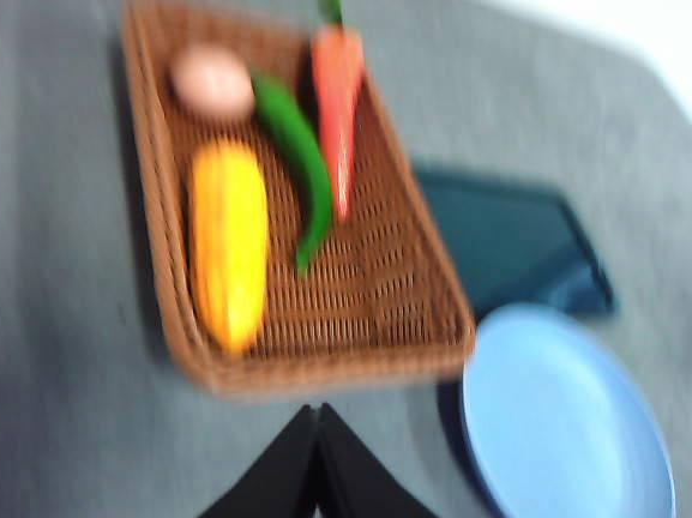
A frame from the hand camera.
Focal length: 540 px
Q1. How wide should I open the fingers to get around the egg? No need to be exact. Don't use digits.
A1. six centimetres

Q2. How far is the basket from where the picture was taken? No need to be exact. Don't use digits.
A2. thirty-six centimetres

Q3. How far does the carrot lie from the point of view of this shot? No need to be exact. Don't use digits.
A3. forty-one centimetres

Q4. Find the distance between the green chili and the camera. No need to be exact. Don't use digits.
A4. forty centimetres

